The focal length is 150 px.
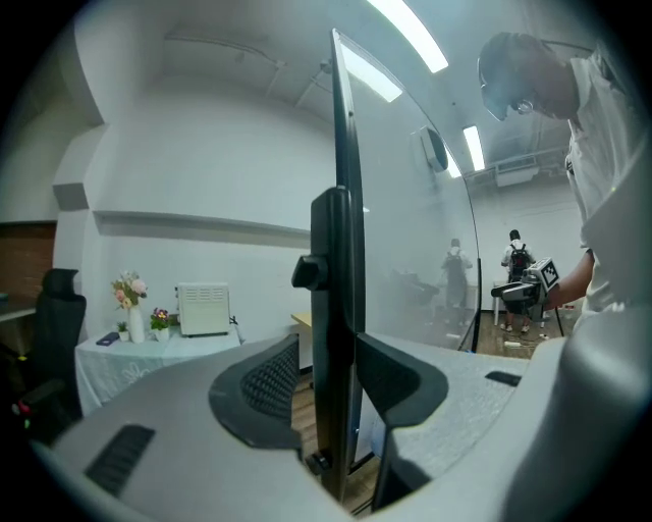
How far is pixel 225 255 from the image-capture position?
1.103 metres

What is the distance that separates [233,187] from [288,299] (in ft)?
3.613

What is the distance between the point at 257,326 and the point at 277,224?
91.7 cm

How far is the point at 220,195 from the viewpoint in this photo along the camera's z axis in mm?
1029

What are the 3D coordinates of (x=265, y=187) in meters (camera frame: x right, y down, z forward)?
(-0.564, -0.660, 1.258)

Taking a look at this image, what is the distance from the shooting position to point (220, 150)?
1.000m

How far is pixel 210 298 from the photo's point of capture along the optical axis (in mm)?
648

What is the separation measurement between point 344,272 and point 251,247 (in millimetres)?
1319

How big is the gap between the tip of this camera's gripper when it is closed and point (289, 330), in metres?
1.470

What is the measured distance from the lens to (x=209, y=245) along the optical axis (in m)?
1.028

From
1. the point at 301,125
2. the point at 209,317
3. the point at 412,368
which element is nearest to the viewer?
the point at 412,368

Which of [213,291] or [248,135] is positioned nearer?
[213,291]

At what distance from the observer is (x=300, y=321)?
113.9 cm

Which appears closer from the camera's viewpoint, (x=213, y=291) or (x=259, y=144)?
(x=213, y=291)

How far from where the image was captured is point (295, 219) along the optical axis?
4.700 ft

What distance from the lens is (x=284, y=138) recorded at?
1366mm

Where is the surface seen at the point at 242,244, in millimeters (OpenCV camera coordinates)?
(-710, -135, 1189)

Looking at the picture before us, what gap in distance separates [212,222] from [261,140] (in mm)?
935

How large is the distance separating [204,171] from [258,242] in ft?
2.448

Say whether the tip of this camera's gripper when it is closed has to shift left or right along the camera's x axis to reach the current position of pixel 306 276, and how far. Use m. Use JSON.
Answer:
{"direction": "left", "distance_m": 0.023}

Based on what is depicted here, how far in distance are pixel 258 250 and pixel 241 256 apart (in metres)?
0.148

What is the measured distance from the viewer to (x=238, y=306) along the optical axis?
1139 millimetres

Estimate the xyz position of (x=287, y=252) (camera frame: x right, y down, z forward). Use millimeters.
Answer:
(-379, -75, 1423)

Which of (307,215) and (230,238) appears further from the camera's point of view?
(307,215)

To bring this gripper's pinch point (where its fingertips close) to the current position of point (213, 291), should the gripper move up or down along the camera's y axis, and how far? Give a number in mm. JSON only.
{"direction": "down", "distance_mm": 100}

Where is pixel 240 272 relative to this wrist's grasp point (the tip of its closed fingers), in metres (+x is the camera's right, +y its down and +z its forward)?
(-0.726, 0.049, 1.062)

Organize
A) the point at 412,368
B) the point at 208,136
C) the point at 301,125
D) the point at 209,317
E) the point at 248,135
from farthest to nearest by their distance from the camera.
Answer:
1. the point at 301,125
2. the point at 248,135
3. the point at 208,136
4. the point at 209,317
5. the point at 412,368
